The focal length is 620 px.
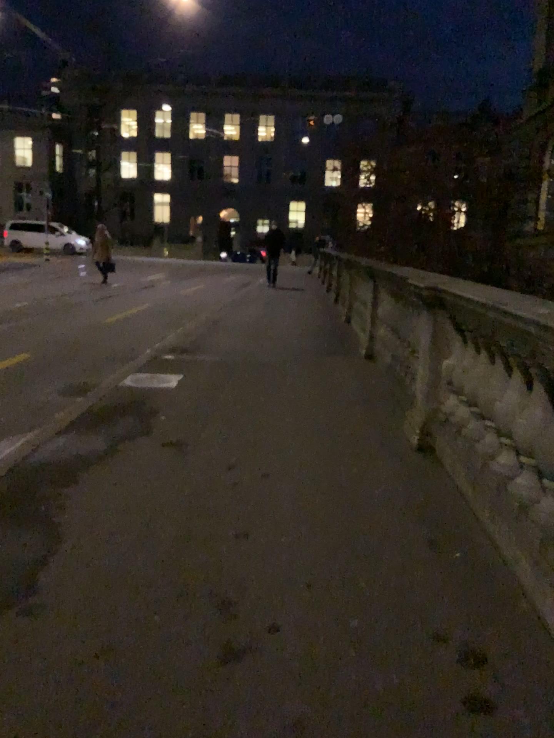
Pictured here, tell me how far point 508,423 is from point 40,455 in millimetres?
2721

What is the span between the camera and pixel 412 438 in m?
3.98

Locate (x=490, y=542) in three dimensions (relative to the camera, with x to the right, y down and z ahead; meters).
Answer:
(0.91, 0.77, 2.62)

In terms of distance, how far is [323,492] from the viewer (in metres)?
3.25

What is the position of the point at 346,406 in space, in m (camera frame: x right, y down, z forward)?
(0.56, 0.36, 4.95)

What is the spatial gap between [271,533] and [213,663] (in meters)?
0.90

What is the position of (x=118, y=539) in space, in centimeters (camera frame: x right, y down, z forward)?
(-70, 79, 273)

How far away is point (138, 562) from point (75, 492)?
33.6 inches

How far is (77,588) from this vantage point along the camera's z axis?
2352mm

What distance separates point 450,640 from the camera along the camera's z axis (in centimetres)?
206

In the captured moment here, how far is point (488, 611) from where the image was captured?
2219mm

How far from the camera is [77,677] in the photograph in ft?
6.13

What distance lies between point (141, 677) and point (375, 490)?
5.61ft

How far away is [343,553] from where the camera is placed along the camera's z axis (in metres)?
2.62

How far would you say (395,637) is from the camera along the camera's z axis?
6.81 ft

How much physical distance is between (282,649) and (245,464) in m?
1.70

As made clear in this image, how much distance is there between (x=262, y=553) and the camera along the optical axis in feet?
8.59

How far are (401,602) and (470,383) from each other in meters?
1.54
